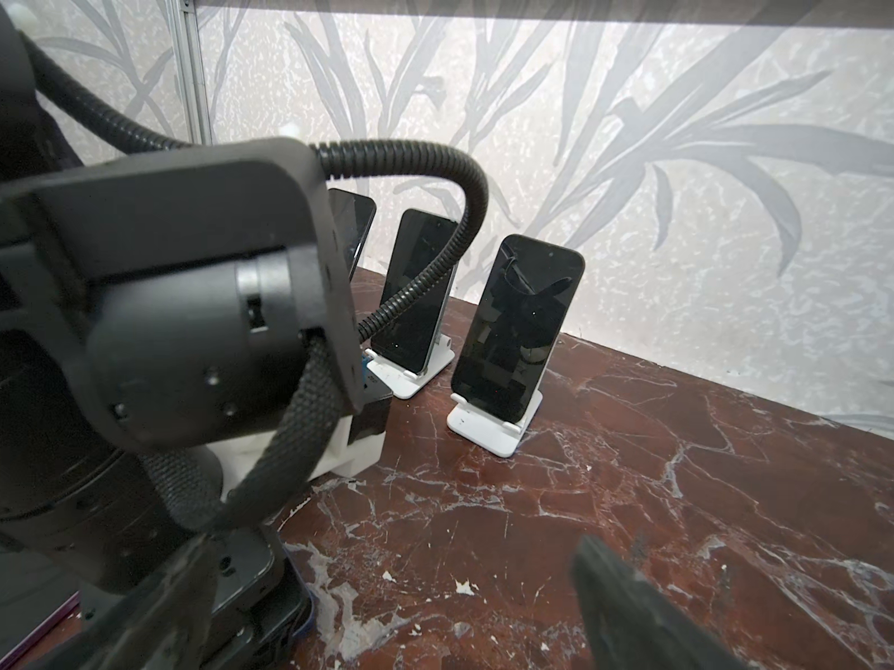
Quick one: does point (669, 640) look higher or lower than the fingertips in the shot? Lower
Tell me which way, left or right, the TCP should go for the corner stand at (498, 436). Right
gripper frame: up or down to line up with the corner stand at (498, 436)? Down
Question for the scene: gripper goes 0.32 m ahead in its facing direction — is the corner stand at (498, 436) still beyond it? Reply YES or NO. NO
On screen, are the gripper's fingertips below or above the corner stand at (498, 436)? Below
